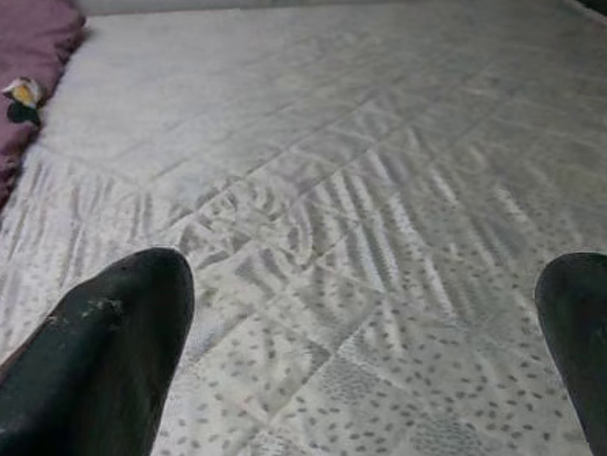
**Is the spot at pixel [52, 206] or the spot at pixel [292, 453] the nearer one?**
spot at pixel [292, 453]

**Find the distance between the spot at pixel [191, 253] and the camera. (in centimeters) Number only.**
64.7

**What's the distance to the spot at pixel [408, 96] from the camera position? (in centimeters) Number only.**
97.7

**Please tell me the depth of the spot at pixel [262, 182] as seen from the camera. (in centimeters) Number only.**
76.2

